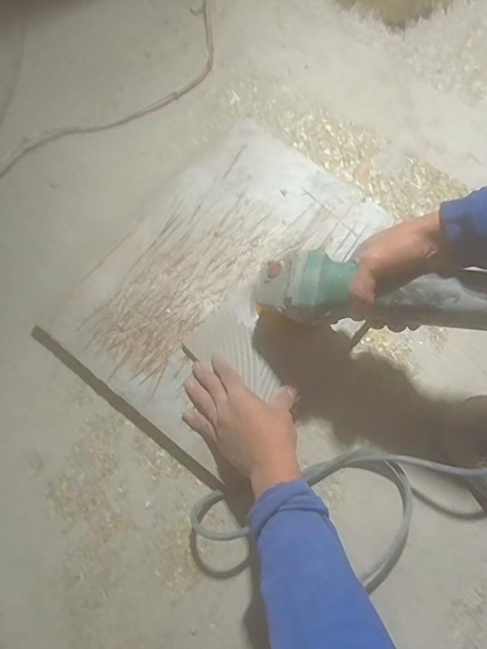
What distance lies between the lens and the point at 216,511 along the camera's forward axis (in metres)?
0.51

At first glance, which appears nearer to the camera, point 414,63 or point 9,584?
point 9,584

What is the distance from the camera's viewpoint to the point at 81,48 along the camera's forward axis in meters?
0.72

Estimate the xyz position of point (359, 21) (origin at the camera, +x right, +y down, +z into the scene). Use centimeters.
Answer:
(19.7, -51.7, 74.7)

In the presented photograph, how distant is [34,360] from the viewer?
56.5 cm

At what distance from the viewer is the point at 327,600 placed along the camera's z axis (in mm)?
294

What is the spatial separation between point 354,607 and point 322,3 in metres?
0.88

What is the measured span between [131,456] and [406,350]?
1.227ft

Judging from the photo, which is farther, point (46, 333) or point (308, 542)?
point (46, 333)

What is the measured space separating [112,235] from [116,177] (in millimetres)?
103

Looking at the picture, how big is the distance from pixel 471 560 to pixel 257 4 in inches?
35.60

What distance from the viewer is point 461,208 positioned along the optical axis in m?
0.36

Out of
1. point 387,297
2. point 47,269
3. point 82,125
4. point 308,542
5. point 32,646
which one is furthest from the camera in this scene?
point 82,125

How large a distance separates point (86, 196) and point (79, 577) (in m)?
0.50

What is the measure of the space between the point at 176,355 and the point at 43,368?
0.17 meters

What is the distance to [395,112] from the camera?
694 mm

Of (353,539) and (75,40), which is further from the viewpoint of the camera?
(75,40)

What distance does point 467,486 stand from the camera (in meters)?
0.52

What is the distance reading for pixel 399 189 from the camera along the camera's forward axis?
0.65 metres

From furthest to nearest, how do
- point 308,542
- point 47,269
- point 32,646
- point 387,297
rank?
point 47,269 > point 32,646 > point 387,297 > point 308,542

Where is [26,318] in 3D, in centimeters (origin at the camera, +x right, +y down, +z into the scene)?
(-28.4, -0.8, 57.5)

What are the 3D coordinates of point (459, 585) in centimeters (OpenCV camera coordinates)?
(24.3, 29.5, 49.4)

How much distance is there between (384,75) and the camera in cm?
71.7
